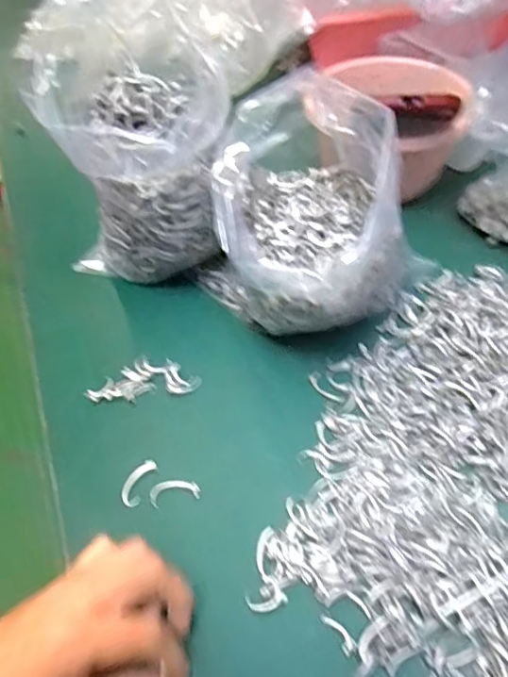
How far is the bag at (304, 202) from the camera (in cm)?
38.6
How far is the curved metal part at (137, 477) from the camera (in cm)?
34.2
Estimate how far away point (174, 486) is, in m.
0.335
